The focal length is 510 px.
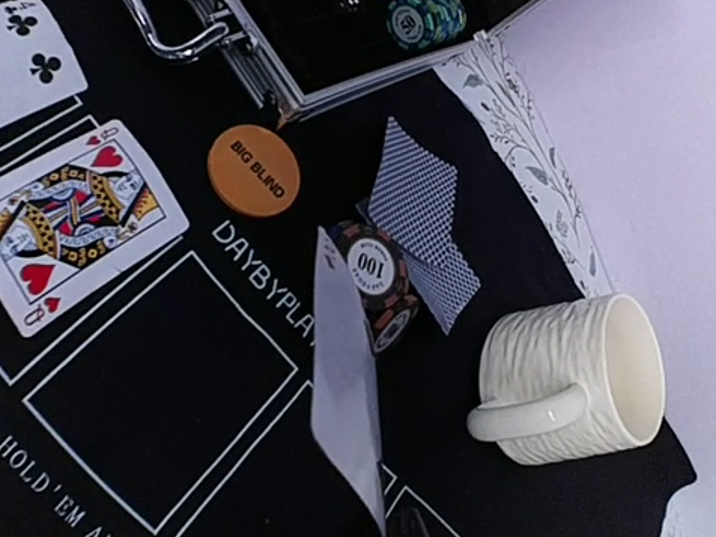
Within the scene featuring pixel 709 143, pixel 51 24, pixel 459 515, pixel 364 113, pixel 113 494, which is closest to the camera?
pixel 113 494

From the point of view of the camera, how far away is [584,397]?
23.5 centimetres

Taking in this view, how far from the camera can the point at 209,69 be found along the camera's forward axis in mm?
241

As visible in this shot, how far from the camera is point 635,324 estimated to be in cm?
28.5

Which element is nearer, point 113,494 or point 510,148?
point 113,494

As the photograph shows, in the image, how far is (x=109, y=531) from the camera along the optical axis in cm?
15.5

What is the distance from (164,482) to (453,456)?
157mm

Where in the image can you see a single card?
(345, 390)

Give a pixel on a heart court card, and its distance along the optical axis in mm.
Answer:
(68, 217), 178 mm

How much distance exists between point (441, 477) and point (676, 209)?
31.6 cm

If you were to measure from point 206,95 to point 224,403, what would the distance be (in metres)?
0.146

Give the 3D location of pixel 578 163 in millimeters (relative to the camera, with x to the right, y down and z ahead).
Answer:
(208, -100, 447)

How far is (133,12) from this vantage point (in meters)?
0.214

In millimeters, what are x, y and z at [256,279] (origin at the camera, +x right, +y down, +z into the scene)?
(-45, 5, 226)

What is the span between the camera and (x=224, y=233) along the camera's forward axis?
0.223 meters

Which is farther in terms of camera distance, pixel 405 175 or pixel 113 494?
pixel 405 175

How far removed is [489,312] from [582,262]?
161mm

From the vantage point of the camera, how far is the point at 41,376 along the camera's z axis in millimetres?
159

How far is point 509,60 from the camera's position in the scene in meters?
0.457
